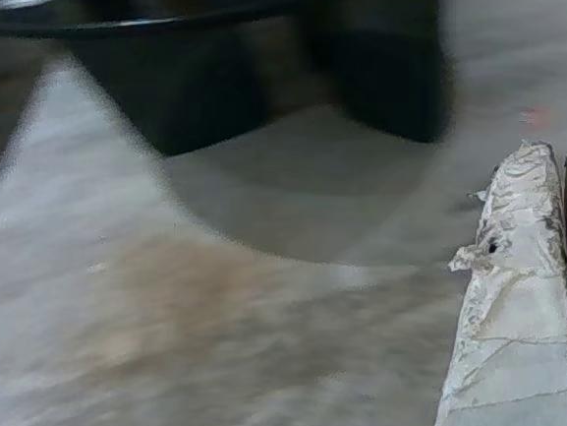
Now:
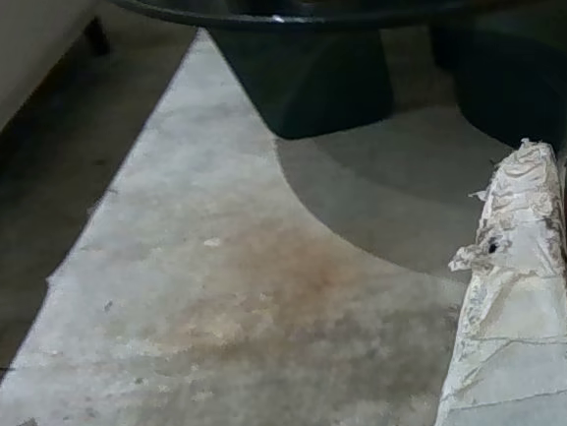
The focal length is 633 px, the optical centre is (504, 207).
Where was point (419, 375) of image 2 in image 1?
[328, 357]
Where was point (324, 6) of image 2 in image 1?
[180, 6]
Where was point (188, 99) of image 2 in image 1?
[47, 131]
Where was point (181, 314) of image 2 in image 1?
[73, 341]
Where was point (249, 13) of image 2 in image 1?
[112, 19]
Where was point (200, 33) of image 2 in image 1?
[48, 65]
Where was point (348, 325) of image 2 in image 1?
[251, 322]
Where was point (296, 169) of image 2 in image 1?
[179, 184]
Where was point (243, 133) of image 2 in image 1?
[115, 157]
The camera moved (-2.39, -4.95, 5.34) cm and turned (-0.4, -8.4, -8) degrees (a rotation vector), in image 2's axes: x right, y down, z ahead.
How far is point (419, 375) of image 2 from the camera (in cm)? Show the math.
In image 1: (328, 357)
Lens distortion: small
With the camera's turn undone = (328, 357) rotated by (0.4, 8.4, 8) degrees = (407, 329)
Parallax in y = 329 - 375 = -46 px
Pixels from centre = 329 - 207 = 122 px
Depth = (focal length × move down - pixels from centre × move ahead) / parallax = (633 × (-4.95) - 122 × 5.34) / (-46) = (-3133.35 - 651.48) / (-46) = -3784.83 / (-46) = 82.3 cm
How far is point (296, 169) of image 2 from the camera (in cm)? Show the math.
In image 1: (179, 184)
Lens distortion: small
With the camera's turn undone = (179, 184) rotated by (0.4, 8.4, 8) degrees = (295, 145)
Parallax in y = 145 - 169 = -24 px
Pixels from centre = 145 - 207 = -62 px
Depth = (focal length × move down - pixels from centre × move ahead) / parallax = (633 × (-4.95) - (-62) × 5.34) / (-24) = (-3133.35 - (-331.08)) / (-24) = -2802.27 / (-24) = 116.8 cm
